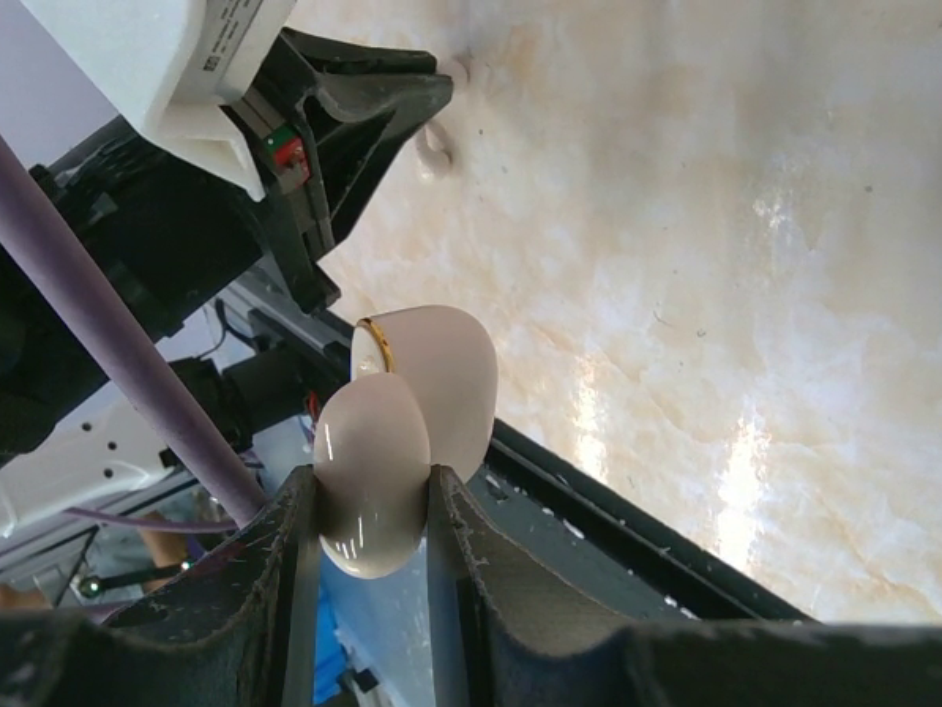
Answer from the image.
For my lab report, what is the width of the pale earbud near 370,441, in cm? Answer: 2.1 cm.
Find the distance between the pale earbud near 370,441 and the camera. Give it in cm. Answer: 12.7 cm.
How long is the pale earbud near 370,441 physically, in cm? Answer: 4.0 cm.
